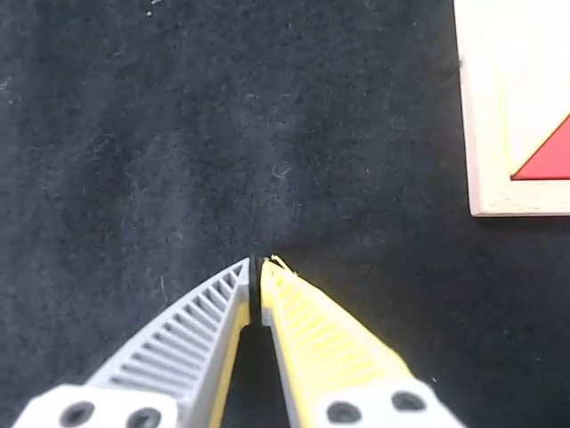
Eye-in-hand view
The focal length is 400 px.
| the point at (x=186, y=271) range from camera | 5.2in |
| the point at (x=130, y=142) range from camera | 5.4in |
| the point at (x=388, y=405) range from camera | 2.8in |
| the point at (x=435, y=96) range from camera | 5.4in |
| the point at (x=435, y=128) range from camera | 5.3in |
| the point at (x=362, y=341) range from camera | 3.5in |
